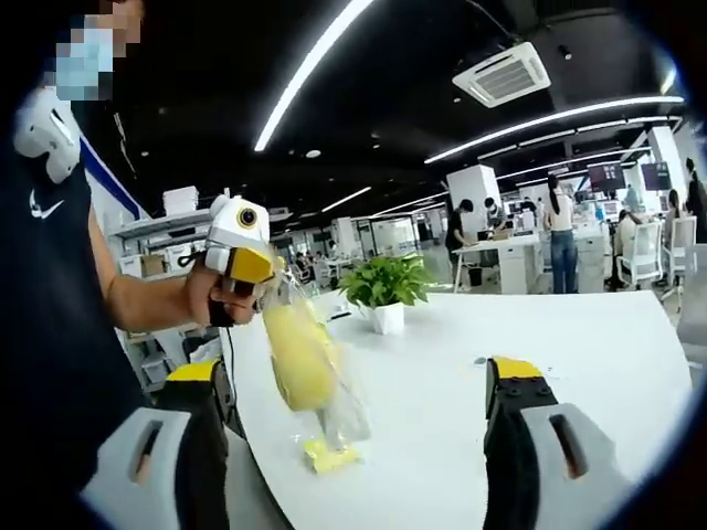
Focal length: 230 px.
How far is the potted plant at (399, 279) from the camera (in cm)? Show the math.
Actual span ~ 28.6 cm
Opposite edges: (368, 307), (421, 260)
Span in the image = sqrt((421 - 368)**2 + (307 - 260)**2) = 71 px
Depth = focal length * actual span / span in the image = 230 * 28.6 / 71 = 92.6 cm
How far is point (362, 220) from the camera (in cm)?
616.7
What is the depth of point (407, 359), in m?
0.680
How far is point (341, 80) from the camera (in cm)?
181.6
